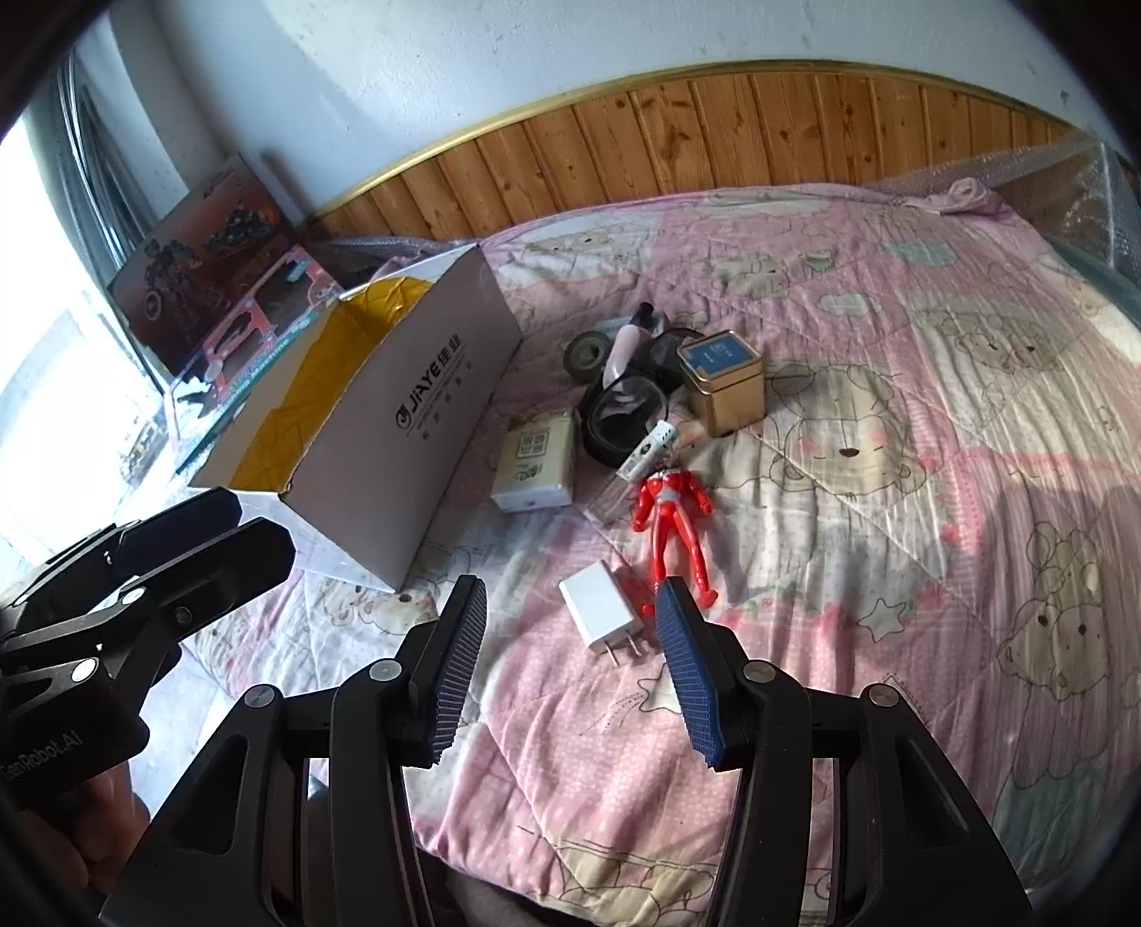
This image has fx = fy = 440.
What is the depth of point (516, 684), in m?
0.23
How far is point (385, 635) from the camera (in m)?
0.28
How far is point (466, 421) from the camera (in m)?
0.38
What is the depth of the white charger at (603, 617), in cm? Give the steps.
Physical size: about 3.0 cm
Opposite edges: (579, 631), (628, 603)
Apparent size = sqrt((628 - 579)^2 + (631 - 603)^2) = 56 px
Depth = focal length * physical size / apparent size = 440 * 3.0 / 56 = 23.6 cm
